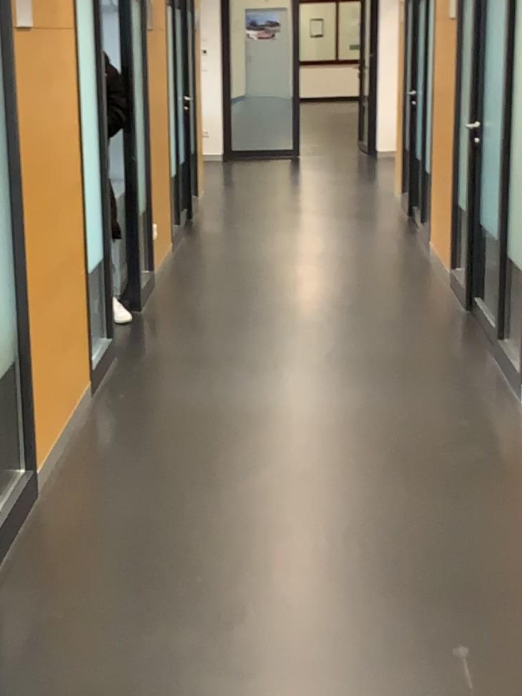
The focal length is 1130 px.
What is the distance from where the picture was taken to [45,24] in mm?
3737

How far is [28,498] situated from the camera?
381 centimetres

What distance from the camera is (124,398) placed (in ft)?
16.0

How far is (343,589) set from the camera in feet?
10.7

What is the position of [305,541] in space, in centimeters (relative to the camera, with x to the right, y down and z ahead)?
(13, 59, 355)

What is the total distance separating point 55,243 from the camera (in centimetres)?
391

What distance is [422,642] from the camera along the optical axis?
2.99 meters

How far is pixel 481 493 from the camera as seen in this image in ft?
12.9

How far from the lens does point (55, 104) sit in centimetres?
383

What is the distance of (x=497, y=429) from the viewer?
14.8 feet
